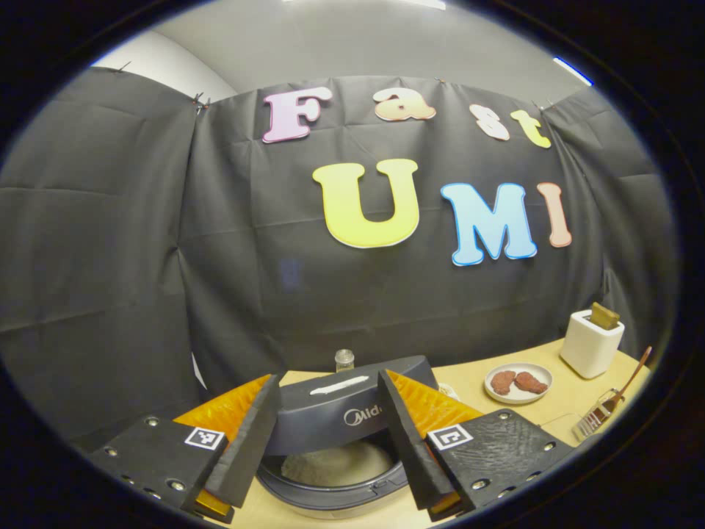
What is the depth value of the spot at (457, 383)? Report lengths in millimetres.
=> 609
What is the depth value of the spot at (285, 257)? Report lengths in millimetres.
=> 747
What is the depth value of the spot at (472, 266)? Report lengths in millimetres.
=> 744
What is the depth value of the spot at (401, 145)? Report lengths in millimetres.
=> 759
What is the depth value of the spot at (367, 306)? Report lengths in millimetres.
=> 748
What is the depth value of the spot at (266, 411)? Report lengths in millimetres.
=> 106
